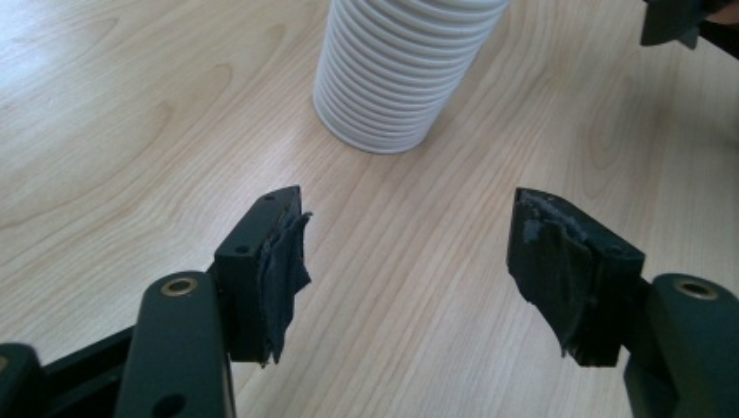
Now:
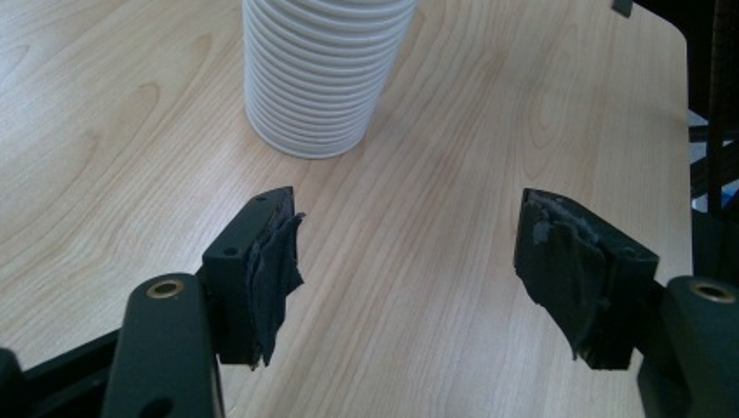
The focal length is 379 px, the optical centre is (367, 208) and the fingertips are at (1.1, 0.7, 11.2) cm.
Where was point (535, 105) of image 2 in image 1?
[596, 125]
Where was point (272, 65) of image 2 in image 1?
[350, 56]
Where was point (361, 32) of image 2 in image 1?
[444, 35]
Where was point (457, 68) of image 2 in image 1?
[519, 82]
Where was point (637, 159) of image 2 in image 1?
[701, 190]
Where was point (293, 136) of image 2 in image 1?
[358, 129]
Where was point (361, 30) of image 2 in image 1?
[444, 33]
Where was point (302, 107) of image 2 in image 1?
[370, 102]
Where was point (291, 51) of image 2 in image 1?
[373, 44]
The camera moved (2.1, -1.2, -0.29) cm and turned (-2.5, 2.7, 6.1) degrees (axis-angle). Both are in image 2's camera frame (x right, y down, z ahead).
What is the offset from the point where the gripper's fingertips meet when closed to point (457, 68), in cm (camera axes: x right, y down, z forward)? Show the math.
Match in image 1: (519, 82)
Lens distortion: small
Without the rotation = (519, 82) rotated by (2.5, -2.7, -6.1) degrees = (486, 51)
Shift in x = 486 - 457 = 29 px
Pixels from centre = 486 - 367 = 119 px
Depth = (focal length * move right - pixels from centre * move ahead) / shift = (379 * 2.1 - 119 * (-0.29)) / 29 = (795.9 - (-34.51)) / 29 = 830.41 / 29 = 28.6 cm
Right of the camera = (x - centre x) * depth / focal length = (457 - 367) * 28.6 / 379 = 6.8 cm
Down from the camera = (y - centre y) * depth / focal length = (68 - 208) * 28.6 / 379 = -10.6 cm
From the fingertips = (right, down, depth) - fingertips = (6.8, -10.6, 28.6) - (1.1, 0.7, 11.2) = (5.7, -11.3, 17.4) cm
Between the fingers? no
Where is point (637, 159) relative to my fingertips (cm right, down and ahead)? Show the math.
Match in image 1: (701, 190)
Lens distortion: small
Without the rotation = (701, 190) rotated by (2.5, -2.7, -6.1) degrees = (668, 141)
Shift in x = 668 - 637 = 31 px
Pixels from centre = 668 - 367 = 301 px
Depth = (focal length * move right - pixels from centre * move ahead) / shift = (379 * 2.1 - 301 * (-0.29)) / 31 = (795.9 - (-87.29)) / 31 = 883.19 / 31 = 28.5 cm
Right of the camera ~ 20.5 cm
Down from the camera ~ -3.7 cm
From the fingertips = (right, down, depth) - fingertips = (20.5, -3.7, 28.5) - (1.1, 0.7, 11.2) = (19.4, -4.4, 17.3) cm
Between the fingers? no
